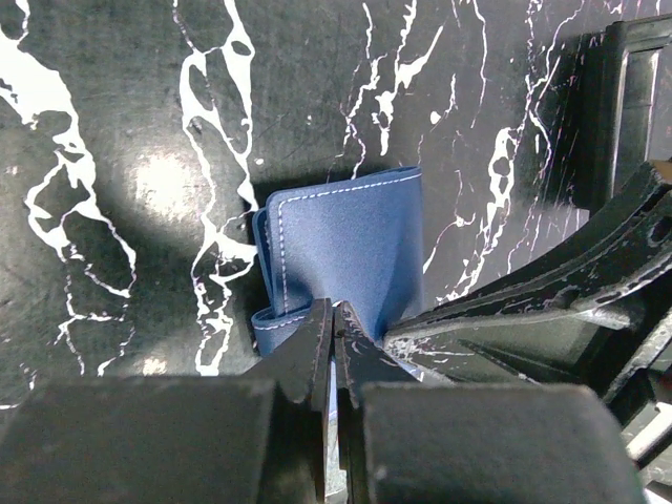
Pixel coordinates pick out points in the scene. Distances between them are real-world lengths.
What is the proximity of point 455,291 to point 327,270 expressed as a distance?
103 millimetres

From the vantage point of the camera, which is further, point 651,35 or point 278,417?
point 651,35

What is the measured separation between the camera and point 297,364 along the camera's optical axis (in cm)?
8.5

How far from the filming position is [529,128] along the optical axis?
23.8 cm

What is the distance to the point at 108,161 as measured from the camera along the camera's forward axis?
12.2 centimetres

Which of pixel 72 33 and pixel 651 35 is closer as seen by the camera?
pixel 72 33

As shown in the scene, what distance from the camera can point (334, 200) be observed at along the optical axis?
153 mm

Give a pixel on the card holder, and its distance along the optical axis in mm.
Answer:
(347, 242), 161 mm

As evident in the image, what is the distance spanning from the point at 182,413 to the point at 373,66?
16.5 centimetres

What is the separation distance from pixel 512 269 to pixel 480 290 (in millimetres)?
111

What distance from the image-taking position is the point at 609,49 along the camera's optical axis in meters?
0.22

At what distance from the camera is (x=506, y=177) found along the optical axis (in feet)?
0.78

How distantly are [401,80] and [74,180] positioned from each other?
132 mm

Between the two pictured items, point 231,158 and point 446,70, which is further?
point 446,70

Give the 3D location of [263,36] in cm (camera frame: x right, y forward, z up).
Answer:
(-2.6, 14.0, 7.6)

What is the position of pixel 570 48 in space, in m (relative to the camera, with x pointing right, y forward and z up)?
(0.140, 0.243, 0.125)

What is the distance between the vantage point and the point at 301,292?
15.6 centimetres

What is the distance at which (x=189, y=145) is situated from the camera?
0.441 feet
